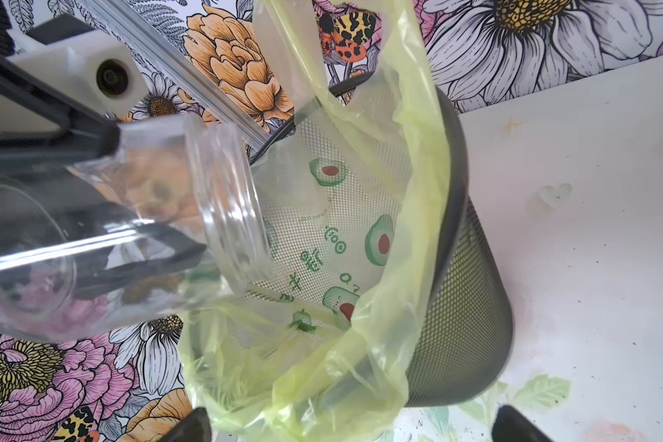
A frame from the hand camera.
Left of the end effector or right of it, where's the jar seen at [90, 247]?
left
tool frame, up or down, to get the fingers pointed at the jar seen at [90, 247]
up
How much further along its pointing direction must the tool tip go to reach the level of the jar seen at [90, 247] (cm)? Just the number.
4.0
